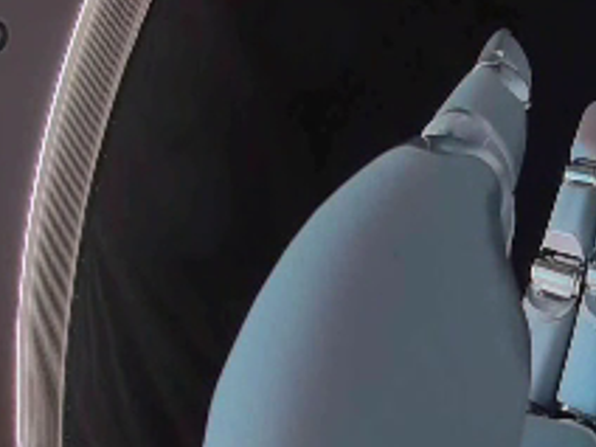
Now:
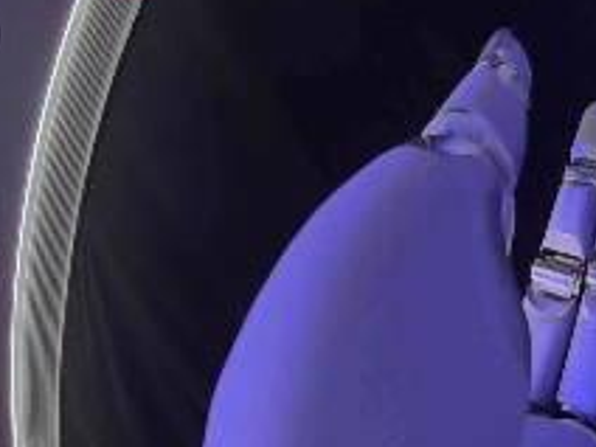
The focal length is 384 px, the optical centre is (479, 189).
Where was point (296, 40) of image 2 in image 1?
[301, 46]
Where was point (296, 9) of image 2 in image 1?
[302, 15]
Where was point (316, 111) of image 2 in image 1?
[320, 117]
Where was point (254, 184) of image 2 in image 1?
[258, 188]
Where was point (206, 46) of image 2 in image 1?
[212, 49]
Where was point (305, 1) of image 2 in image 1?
[310, 7]
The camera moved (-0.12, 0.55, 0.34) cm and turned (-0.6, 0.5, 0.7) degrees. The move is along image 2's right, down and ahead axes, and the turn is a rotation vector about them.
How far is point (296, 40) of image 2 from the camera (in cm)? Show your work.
Same point in image 1: (301, 46)
Lens distortion: too large to triangulate
Estimated depth ≈ 69.6 cm
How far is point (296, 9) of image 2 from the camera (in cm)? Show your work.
Same point in image 1: (302, 15)
Lens distortion: too large to triangulate
Estimated depth ≈ 70.2 cm
